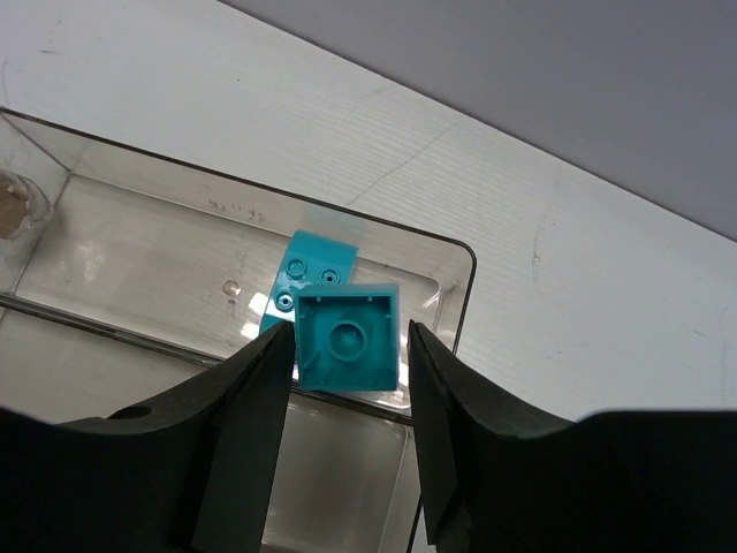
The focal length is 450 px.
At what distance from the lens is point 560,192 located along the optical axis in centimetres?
27.4

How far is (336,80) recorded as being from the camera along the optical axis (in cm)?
28.1

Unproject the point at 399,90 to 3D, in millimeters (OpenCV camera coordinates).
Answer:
(19, -121, 282)

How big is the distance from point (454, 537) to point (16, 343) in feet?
0.82

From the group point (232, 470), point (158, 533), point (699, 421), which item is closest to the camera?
point (699, 421)

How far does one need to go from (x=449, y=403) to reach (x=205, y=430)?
4.3cm

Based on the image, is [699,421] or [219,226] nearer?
[699,421]

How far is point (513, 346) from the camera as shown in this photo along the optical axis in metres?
0.25

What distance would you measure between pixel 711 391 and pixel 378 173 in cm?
22.8

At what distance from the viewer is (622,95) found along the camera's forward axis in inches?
8.80

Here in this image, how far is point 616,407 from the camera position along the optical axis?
24.7 cm

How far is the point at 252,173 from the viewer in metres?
0.26

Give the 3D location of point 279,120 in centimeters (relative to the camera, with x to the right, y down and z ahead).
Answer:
(-5.4, -9.8, 27.2)

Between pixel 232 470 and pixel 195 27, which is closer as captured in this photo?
pixel 232 470

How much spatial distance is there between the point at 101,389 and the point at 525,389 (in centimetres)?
22.4

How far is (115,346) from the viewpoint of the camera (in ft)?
0.77

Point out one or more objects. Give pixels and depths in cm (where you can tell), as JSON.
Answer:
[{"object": "square cyan lego", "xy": [346, 339], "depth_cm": 16.1}, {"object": "clear containers", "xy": [460, 301]}, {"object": "flat cyan lego", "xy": [308, 269], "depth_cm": 20.9}]

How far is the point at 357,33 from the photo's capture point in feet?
0.87
